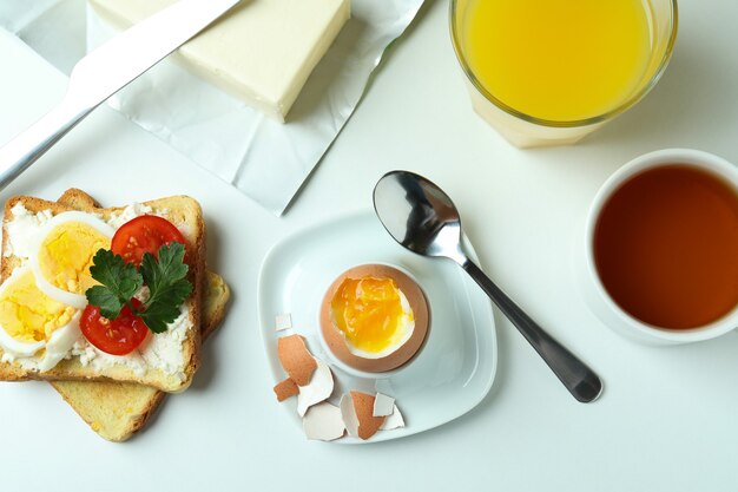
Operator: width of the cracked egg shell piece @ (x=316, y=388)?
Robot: 1.3 centimeters
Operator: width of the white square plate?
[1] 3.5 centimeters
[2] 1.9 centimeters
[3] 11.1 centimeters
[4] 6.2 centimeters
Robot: 3
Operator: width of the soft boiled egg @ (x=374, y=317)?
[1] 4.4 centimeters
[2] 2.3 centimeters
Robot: 1
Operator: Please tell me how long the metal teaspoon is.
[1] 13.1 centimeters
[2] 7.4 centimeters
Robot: 1
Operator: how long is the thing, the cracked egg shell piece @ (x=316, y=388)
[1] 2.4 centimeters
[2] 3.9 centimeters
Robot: 1
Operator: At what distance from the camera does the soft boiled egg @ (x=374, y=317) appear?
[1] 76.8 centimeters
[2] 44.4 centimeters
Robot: 2
